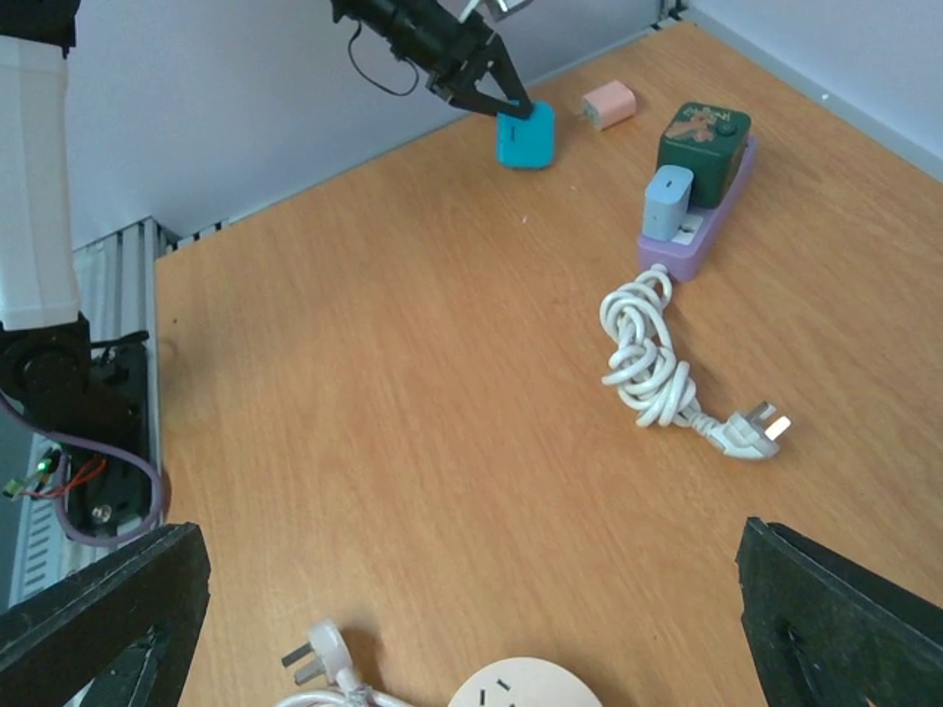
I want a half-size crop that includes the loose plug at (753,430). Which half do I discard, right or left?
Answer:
left
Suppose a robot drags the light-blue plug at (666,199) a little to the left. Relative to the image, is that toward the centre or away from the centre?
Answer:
toward the centre
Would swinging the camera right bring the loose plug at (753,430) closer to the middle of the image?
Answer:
yes
